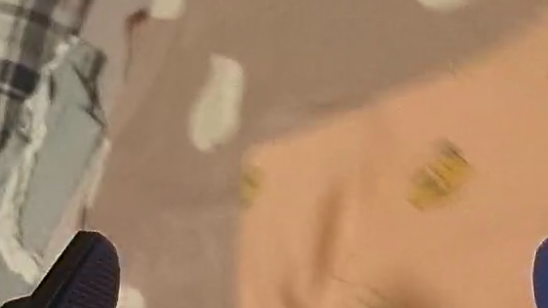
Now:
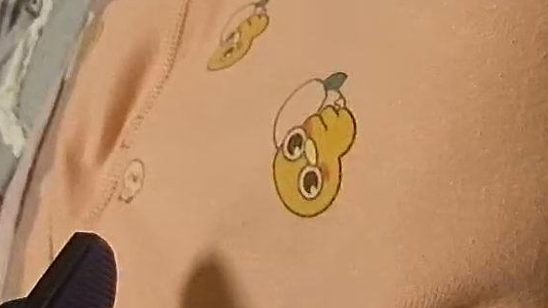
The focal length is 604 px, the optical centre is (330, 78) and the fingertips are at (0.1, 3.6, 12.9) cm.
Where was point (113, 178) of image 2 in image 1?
out of view
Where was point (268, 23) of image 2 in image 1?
[472, 170]
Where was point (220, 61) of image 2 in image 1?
[431, 203]
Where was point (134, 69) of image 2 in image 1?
[329, 210]
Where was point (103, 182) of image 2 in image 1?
out of view
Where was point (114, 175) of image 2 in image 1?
out of view
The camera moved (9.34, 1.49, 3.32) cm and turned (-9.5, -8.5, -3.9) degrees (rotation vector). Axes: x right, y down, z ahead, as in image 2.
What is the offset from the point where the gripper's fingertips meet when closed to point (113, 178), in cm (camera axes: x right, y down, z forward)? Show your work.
Same point in image 1: out of view, so can't triangulate
Depth ~ 17.2 cm
Right of the camera ~ -6.5 cm
Down from the camera ~ 3.0 cm
From the fingertips = (right, down, depth) - fingertips = (-6.5, 3.0, 17.2) - (0.1, 3.6, 12.9) = (-6.6, -0.6, 4.3) cm
Between the fingers? no
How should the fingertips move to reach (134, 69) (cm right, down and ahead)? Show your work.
Same point in image 1: (329, 210)
Lens distortion: small
Corrected for the turn = (329, 210) rotated by (9.5, 8.5, 3.9) degrees = (413, 111)
Parallax in x = 413 - 134 = 279 px
Pixels from centre = 413 - 330 = 83 px
Depth = (focal length * move right - pixels from centre * move ahead) / parallax = (604 * 9.34 - 83 * 3.32) / 279 = (5641.36 - 275.56) / 279 = 5365.8 / 279 = 19.2 cm
Right of the camera ~ -6.5 cm
Down from the camera ~ -0.3 cm
From the fingertips = (right, down, depth) - fingertips = (-6.5, -0.3, 19.2) - (0.1, 3.6, 12.9) = (-6.6, -3.9, 6.3) cm
Between the fingers? no
